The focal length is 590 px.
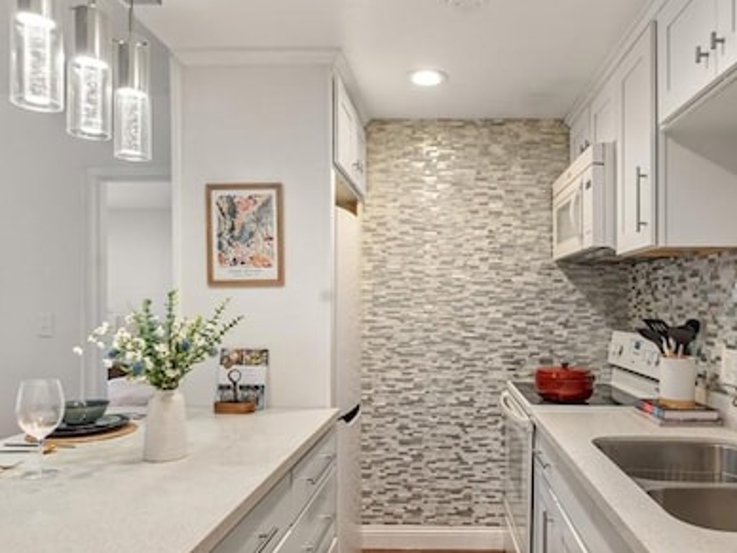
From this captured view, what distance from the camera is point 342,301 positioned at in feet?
8.48

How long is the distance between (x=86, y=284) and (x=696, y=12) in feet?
10.0

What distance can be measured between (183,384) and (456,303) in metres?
1.44

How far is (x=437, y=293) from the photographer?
3196 mm

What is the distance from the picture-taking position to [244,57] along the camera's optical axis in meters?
2.52

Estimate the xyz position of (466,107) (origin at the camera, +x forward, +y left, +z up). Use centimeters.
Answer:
(305, -52, 87)

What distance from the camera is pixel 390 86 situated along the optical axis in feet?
9.24

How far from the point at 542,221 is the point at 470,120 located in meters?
0.68

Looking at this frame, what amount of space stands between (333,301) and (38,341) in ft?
5.99

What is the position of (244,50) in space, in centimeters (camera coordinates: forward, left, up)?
(249, 49, 91)

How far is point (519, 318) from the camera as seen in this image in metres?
3.14

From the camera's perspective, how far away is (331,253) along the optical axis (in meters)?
2.48

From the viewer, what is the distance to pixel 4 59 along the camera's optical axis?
2.85m

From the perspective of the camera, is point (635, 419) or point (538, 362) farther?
point (538, 362)

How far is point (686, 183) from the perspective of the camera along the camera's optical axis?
1.84 m

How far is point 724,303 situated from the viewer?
1.98 metres

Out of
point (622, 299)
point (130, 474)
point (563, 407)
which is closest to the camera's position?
point (130, 474)

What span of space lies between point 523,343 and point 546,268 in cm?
43

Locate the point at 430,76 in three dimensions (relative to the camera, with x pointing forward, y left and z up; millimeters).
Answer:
(2649, -286, 884)

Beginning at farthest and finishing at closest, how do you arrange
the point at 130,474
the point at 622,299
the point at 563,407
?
the point at 622,299
the point at 563,407
the point at 130,474

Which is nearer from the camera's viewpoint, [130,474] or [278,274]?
[130,474]

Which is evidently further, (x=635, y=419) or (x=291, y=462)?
(x=635, y=419)

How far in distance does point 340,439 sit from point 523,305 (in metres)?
1.29
